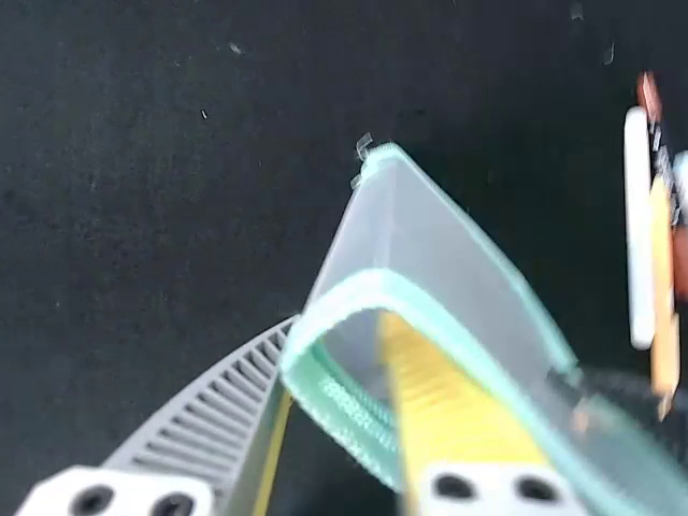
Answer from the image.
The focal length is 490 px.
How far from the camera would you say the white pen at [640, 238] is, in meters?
Approximately 0.295 meters.
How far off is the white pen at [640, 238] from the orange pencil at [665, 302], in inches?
Approximately 1.6 inches.
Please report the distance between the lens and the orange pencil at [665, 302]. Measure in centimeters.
Approximately 29.0 centimeters.
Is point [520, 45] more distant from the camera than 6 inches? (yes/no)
Yes.
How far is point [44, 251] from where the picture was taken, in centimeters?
Approximately 27.8 centimeters.
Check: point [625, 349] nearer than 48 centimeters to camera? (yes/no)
Yes.
